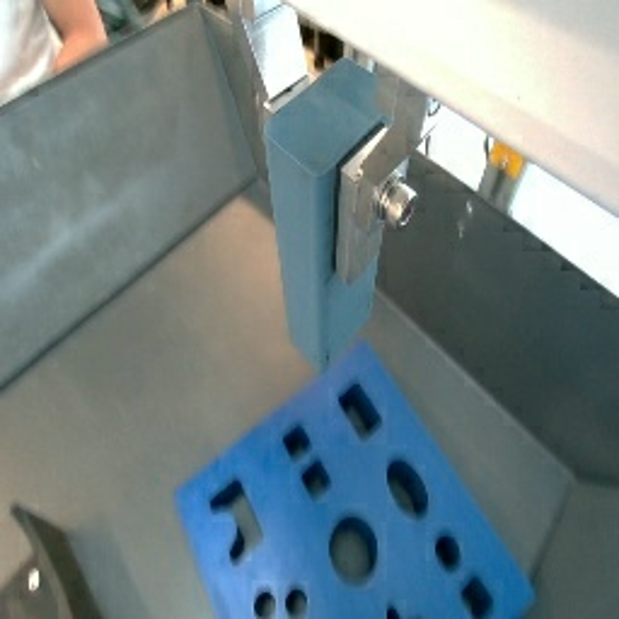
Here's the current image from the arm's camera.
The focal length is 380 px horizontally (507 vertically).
distance from camera to point (325, 223)?
a: 0.06 meters b: 0.12 meters
-> b: 0.12 meters
Does the camera see point (402, 136) from a shorter distance than the bar near (315, 267)?
a: Yes b: No
-> a: Yes
Which lies at a shorter distance from the camera: point (443, 305) or point (424, 450)?
a: point (443, 305) b: point (424, 450)
-> b: point (424, 450)
How much distance separates the camera from point (238, 301)?
a: 0.51 meters b: 0.27 meters
-> a: 0.51 meters
closest to cam between point (105, 291) and point (571, 424)?
a: point (571, 424) b: point (105, 291)
-> a: point (571, 424)
How far apart are the bar near (315, 267) and point (424, 450) in real space, point to point?
a: 0.19 meters b: 0.28 meters
-> b: 0.28 meters
If you measured straight from point (238, 301) to point (443, 305) with a ruler, what would you get?
a: 0.13 meters b: 0.54 meters c: 0.26 meters
-> c: 0.26 meters
